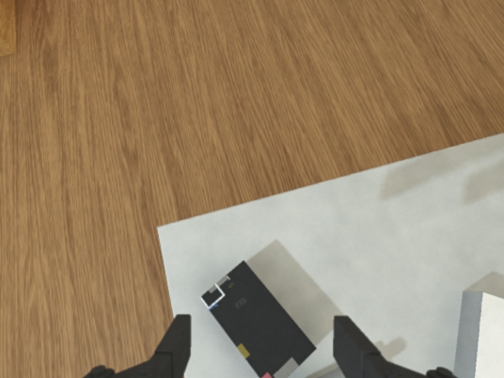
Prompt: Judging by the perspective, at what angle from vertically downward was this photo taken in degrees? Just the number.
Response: 21

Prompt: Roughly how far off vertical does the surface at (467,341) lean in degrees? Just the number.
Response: 0

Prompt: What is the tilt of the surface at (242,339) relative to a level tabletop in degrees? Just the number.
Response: 0

